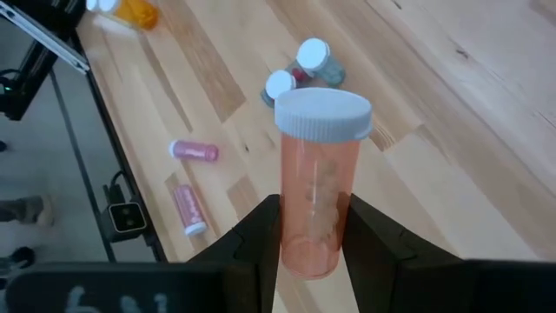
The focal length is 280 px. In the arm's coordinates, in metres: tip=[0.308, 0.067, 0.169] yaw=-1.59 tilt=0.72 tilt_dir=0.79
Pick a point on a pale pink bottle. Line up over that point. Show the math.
Pale pink bottle: pixel (317, 188)
Where the gripper would land: (394, 197)
Offset right in the image ≈ 0.016 m (measured parallel to the ground, though from here the point appears left of the landing spot)
Offset up in the image ≈ 0.006 m
Image right, in the arm's axes = (cos(yaw), sin(yaw)) = (cos(-1.59), sin(-1.59)) = (-0.019, -1.000)
Image up, in the arm's axes = (-sin(yaw), cos(yaw)) = (1.000, -0.019)
Move = offset right * image right + offset up * image up = 0.016 * (-0.019, -1.000) + 0.006 * (1.000, -0.019) = (0.006, -0.016) m
New position = tip + move = (0.308, 0.067) + (0.006, -0.016) = (0.314, 0.051) m
Distance to move = sqrt(0.006^2 + (-0.016)^2) = 0.017 m
Lined up before the move (within 0.02 m)? 0.017 < 0.02, so yes
